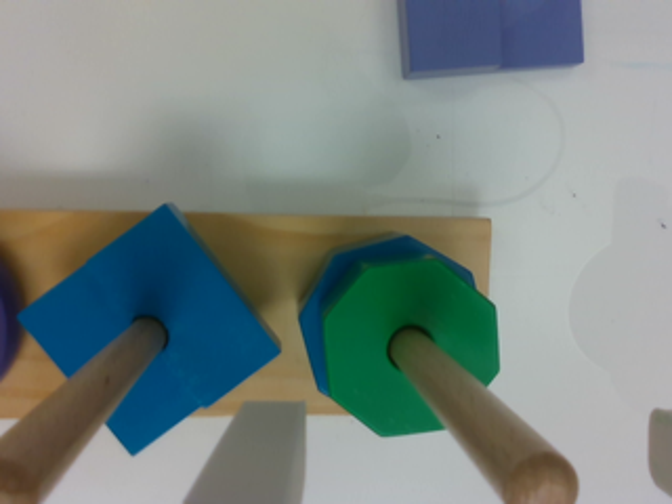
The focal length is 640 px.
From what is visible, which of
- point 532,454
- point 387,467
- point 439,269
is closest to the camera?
point 532,454

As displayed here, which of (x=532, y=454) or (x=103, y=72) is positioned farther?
(x=103, y=72)

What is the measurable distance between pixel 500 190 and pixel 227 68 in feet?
0.441

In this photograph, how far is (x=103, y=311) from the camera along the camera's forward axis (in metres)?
0.235

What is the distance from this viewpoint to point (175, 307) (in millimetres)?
234

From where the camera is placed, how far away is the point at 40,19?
27.7cm

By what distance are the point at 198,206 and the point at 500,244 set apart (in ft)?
0.457

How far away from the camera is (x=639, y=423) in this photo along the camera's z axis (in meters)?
0.310

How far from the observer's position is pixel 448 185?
295 millimetres

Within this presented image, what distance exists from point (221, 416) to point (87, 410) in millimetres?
157

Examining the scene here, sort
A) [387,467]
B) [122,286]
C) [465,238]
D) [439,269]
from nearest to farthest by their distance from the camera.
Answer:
[439,269] → [122,286] → [465,238] → [387,467]

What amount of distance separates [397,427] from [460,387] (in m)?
0.062

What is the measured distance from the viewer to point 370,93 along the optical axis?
0.289m

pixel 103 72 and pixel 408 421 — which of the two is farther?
pixel 103 72

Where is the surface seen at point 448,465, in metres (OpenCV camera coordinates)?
(0.052, 0.101, 0.305)

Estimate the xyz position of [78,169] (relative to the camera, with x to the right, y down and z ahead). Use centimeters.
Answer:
(-11.3, -3.6, 28.3)

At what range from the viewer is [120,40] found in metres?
0.280

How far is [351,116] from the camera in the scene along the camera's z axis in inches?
11.40

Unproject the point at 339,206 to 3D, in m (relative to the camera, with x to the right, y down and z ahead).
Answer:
(0.000, -0.020, 0.292)

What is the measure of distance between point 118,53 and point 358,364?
0.577 feet

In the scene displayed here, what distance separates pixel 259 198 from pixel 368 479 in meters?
0.141

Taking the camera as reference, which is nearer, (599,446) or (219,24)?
(219,24)

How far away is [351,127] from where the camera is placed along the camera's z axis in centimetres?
29.0
